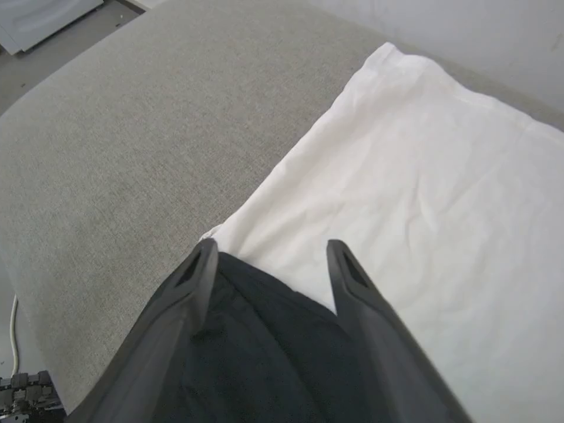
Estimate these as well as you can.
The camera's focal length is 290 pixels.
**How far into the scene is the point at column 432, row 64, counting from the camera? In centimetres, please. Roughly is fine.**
29 cm

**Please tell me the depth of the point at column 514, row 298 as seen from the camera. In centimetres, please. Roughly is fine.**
18 cm

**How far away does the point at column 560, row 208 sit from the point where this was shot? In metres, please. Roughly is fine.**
0.21 m

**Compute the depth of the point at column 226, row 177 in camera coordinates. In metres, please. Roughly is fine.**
0.25 m

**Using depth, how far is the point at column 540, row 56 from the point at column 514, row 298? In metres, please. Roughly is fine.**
0.33 m

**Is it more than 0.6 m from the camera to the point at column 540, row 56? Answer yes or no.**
no

